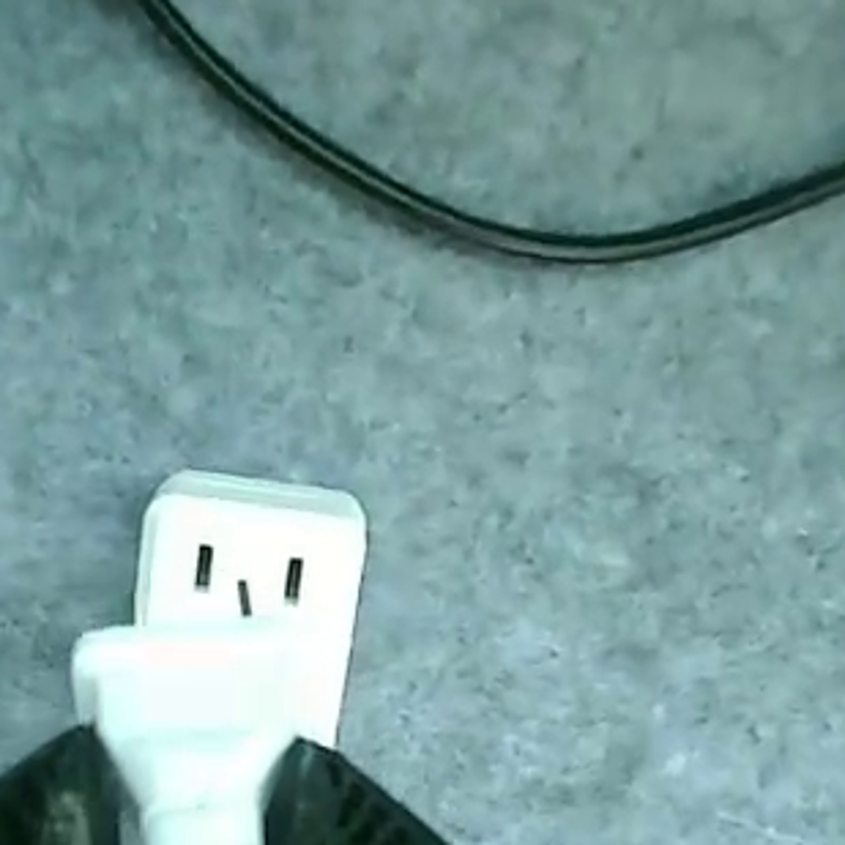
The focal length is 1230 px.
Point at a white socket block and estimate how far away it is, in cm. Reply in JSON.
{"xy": [255, 551], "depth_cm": 16.3}
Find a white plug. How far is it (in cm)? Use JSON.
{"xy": [192, 742], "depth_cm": 12.5}
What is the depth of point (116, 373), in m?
0.176
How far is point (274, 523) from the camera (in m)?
0.162
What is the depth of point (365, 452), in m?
0.180
